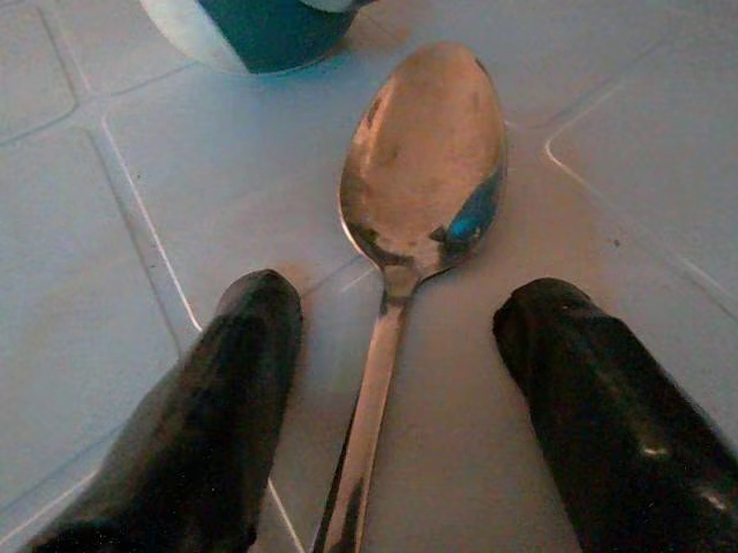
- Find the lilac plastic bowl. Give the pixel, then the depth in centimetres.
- This photo doesn't show any lilac plastic bowl.
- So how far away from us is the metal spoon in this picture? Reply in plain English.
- 11.5 cm from the camera.
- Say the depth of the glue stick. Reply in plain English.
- I can't see the glue stick here.
